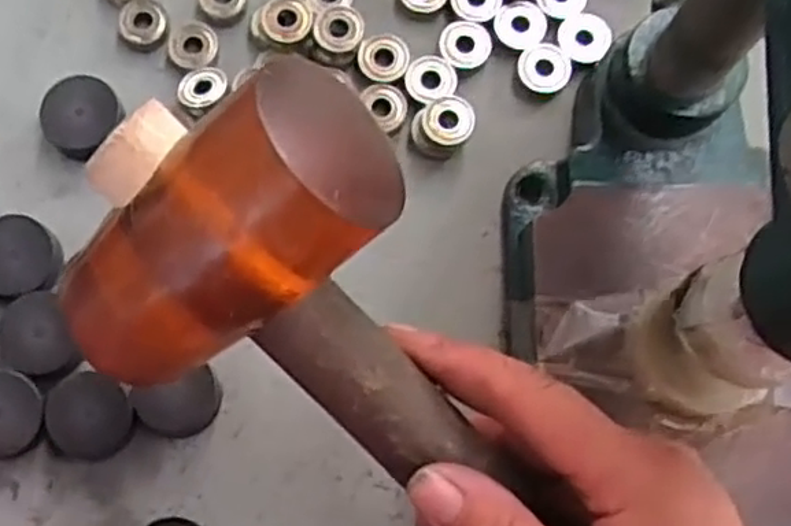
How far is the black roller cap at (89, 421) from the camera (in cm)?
33.1
